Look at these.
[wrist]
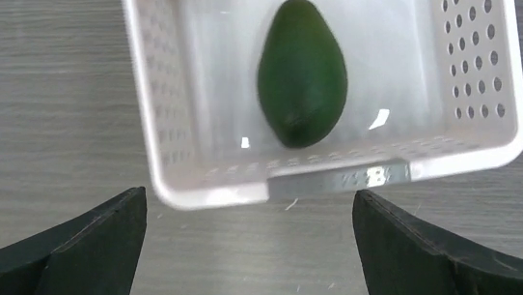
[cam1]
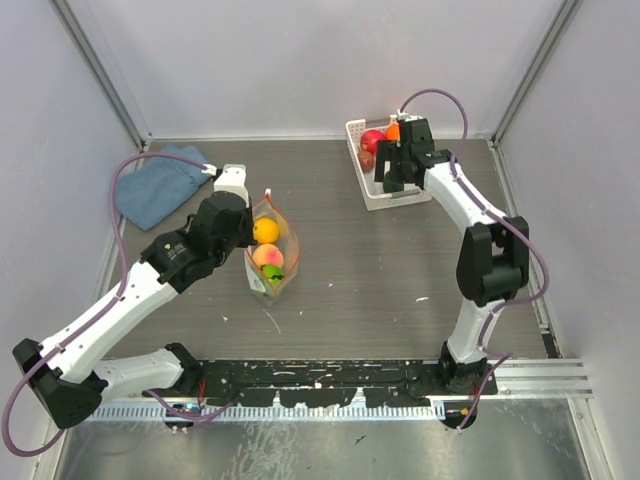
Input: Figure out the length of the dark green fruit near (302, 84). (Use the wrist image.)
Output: 0.088 metres
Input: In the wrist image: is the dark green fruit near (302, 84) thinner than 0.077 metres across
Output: Yep
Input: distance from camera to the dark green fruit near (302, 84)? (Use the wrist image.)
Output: 0.229 metres
